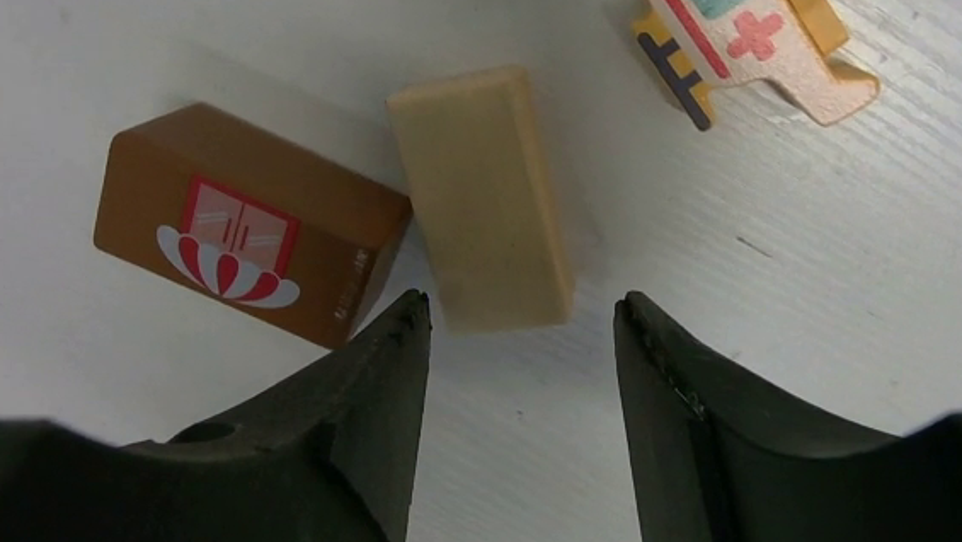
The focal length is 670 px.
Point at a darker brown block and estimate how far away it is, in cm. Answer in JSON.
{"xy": [232, 212], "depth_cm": 13.8}
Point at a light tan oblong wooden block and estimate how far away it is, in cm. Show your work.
Location: (465, 128)
Edges: (455, 78), (511, 328)
Span in pixels = sqrt((511 - 455)**2 + (328 - 78)**2) = 256 px
Physical span ~ 5.8 cm
Depth = focal length * physical span / span in pixels = 670 * 5.8 / 256 = 15.2 cm
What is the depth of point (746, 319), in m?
0.164
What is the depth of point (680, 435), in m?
0.087
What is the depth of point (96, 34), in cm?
15.9
